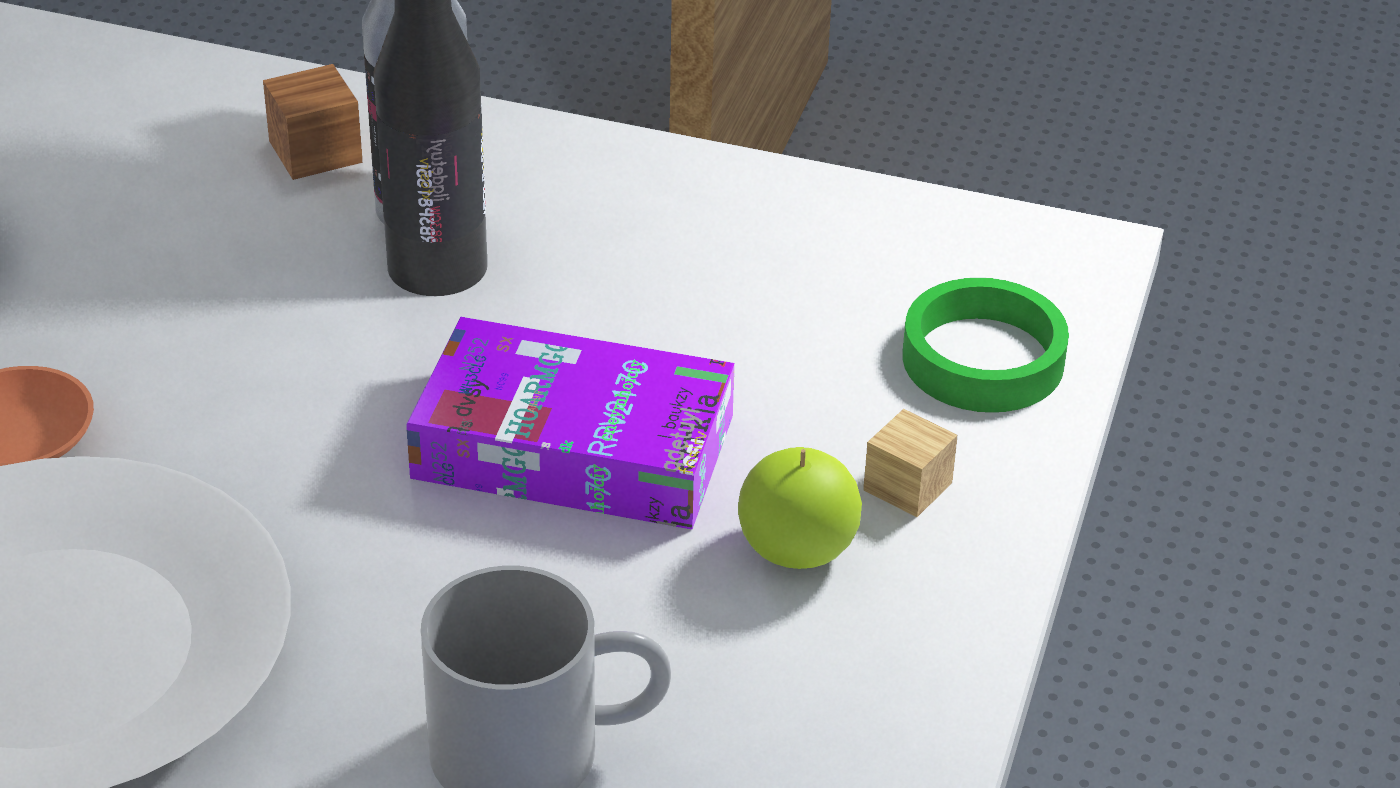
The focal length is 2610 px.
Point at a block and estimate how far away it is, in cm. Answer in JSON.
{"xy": [910, 462], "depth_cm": 138.5}
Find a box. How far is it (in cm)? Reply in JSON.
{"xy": [572, 422], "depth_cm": 139.6}
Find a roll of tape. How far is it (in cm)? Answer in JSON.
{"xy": [984, 382], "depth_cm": 145.8}
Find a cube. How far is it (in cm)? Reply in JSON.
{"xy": [313, 121], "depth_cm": 160.8}
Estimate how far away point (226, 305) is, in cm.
153.1
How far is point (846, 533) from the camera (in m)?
1.346
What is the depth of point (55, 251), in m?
1.567
